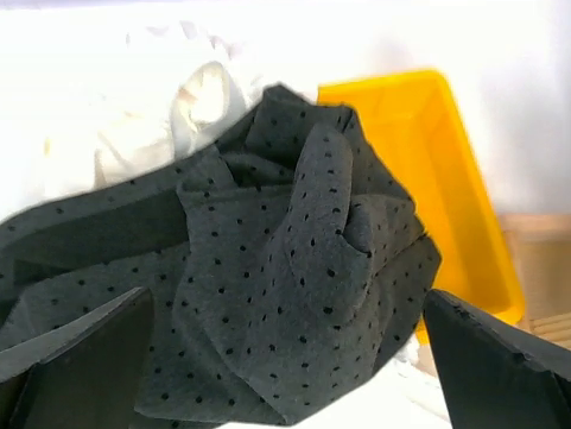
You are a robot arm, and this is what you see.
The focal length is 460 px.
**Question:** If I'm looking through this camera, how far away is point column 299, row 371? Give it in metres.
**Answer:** about 0.264 m

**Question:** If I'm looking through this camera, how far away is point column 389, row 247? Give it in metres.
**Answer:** about 0.319 m

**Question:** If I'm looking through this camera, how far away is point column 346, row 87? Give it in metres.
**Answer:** about 0.439 m

